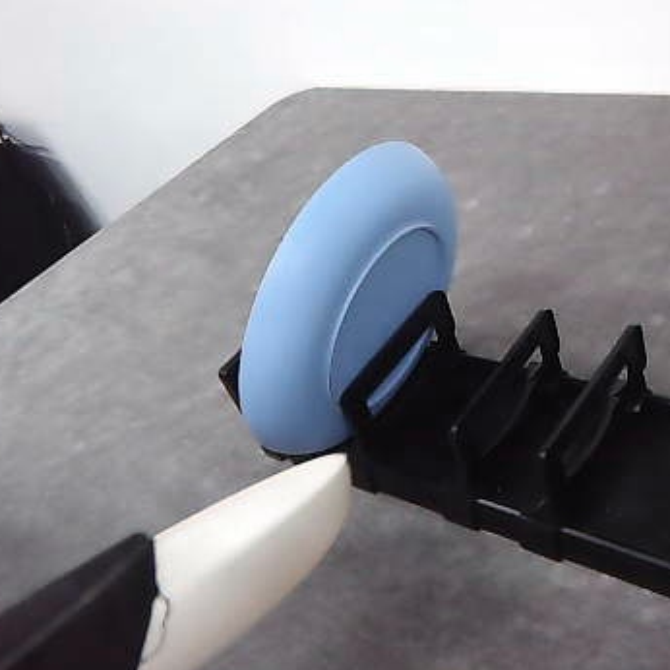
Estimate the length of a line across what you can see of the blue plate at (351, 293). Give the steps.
Actual size ≈ 18.4 cm
Edge pixels: (252, 432), (432, 161)
Size in the image = sqrt((432 - 252)^2 + (432 - 161)^2) = 325 px
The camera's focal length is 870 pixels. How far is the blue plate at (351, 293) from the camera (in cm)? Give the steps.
Distance = focal length * actual size / size in the image = 870 * 18.4 / 325 = 49.3 cm
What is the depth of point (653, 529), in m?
0.451
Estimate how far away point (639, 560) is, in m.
0.426
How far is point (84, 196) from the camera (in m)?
1.741
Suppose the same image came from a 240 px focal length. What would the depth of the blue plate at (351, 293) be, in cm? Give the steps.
Distance = focal length * actual size / size in the image = 240 * 18.4 / 325 = 13.6 cm
